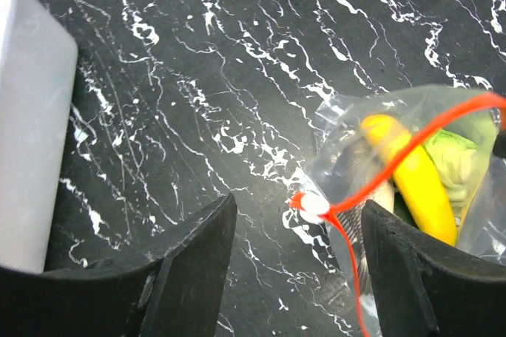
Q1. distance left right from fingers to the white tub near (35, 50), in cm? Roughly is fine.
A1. 27 cm left or so.

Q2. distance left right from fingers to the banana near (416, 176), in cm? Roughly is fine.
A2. 11 cm right or so.

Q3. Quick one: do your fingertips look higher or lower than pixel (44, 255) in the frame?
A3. In the frame, the fingertips appear higher than pixel (44, 255).

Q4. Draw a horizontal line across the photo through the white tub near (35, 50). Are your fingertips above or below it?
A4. In the photo, the fingertips are below the white tub near (35, 50).

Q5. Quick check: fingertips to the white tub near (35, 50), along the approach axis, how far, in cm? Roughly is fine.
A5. Estimated 21 cm.

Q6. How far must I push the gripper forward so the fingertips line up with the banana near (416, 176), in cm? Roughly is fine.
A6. Still 10 cm.

